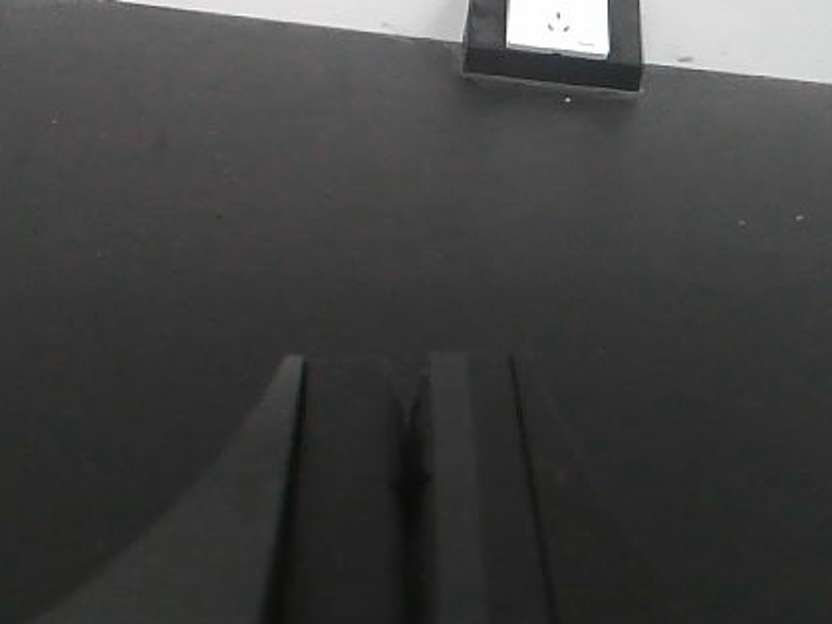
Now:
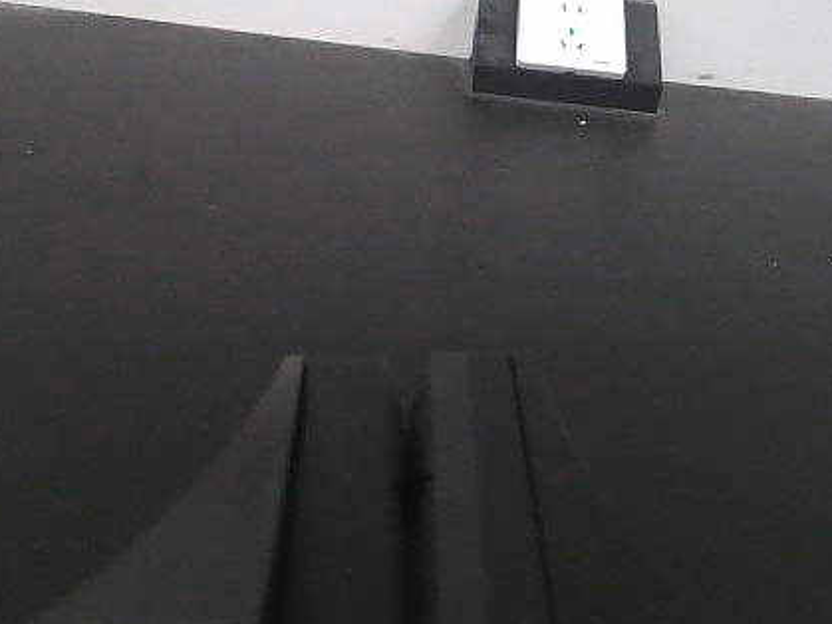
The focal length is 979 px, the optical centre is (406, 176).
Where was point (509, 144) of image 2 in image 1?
[499, 119]
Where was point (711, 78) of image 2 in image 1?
[690, 60]
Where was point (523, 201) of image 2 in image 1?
[511, 170]
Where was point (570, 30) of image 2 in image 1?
[557, 14]
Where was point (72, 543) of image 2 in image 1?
[116, 445]
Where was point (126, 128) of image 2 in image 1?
[143, 104]
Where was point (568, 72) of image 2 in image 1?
[555, 53]
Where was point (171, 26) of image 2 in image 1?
[181, 12]
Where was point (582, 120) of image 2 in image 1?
[567, 98]
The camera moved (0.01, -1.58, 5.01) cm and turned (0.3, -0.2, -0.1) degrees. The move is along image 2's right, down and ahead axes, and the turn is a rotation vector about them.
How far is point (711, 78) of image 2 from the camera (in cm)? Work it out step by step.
Match in image 1: (690, 60)
Lens distortion: small
Corrected for the turn = (690, 60) rotated by (-0.3, 0.2, 0.1) degrees = (694, 66)
Shift in x = 694 - 711 = -17 px
Pixels from centre = 694 - 406 = 288 px
Depth = (focal length · move right - pixels from centre · move ahead) / shift = (979 · 0.01 - 288 · 5.01) / (-17) = (9.79 - 1442.88) / (-17) = -1433.09 / (-17) = 84.3 cm
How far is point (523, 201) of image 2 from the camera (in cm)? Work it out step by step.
Match in image 1: (511, 170)
Lens distortion: small
Corrected for the turn = (511, 170) rotated by (-0.3, 0.2, 0.1) degrees = (514, 175)
Shift in y = 175 - 201 = -26 px
Pixels from centre = 175 - 176 = -1 px
Depth = (focal length · move down - pixels from centre · move ahead) / shift = (979 · (-1.58) - (-1) · 5.01) / (-26) = (-1546.82 - (-5.01)) / (-26) = -1541.81 / (-26) = 59.3 cm
